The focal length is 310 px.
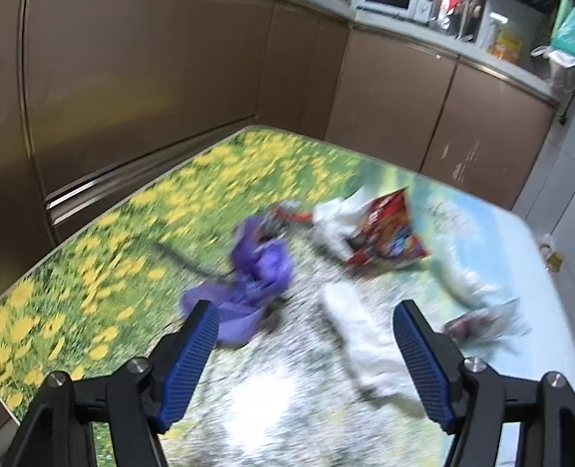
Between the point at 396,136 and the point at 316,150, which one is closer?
the point at 316,150

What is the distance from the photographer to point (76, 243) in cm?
26.0

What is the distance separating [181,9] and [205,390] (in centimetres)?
52.5

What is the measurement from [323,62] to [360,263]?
924 millimetres

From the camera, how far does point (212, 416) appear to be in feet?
0.543

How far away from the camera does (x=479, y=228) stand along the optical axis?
1.336 ft

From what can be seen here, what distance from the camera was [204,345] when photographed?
97 mm

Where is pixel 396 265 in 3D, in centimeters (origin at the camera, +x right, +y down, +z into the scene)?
(11.3, 3.5, 30.3)

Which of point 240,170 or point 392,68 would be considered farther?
point 392,68

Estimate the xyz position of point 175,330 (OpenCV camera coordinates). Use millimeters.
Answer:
(-86, 74, 212)

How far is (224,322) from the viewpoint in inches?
8.41

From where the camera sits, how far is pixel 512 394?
0.193 feet

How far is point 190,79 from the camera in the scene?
1.610 ft

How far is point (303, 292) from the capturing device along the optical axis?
0.868ft

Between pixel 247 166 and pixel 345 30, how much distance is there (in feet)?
3.037

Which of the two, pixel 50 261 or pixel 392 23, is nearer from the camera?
pixel 50 261

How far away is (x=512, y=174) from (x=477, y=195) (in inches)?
7.28

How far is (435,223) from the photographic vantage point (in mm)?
397

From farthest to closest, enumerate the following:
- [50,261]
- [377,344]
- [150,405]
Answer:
1. [50,261]
2. [377,344]
3. [150,405]

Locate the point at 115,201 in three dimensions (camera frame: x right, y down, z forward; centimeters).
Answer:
(-29.2, -5.2, 45.4)

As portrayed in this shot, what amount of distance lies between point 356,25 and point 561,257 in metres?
1.116

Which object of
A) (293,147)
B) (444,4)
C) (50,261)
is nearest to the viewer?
(50,261)

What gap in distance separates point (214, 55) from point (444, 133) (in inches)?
37.05
